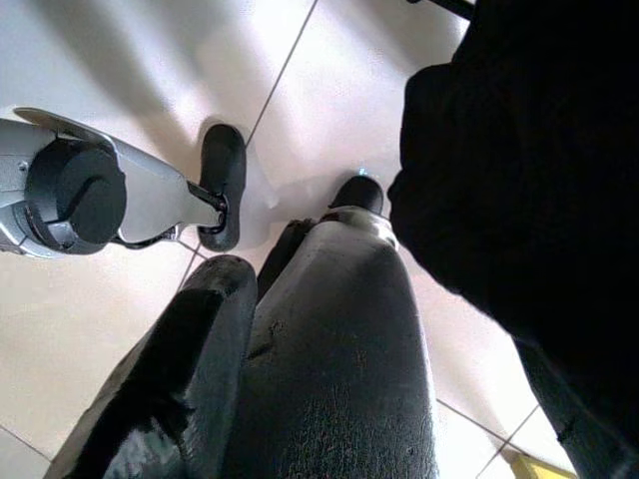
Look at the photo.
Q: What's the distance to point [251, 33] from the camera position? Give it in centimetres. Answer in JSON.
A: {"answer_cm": 53.4}
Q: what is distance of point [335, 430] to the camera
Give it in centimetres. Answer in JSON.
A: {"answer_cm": 8.7}
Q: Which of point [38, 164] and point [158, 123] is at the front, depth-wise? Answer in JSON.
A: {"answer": "point [38, 164]"}
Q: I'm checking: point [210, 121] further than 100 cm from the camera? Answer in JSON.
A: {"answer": false}
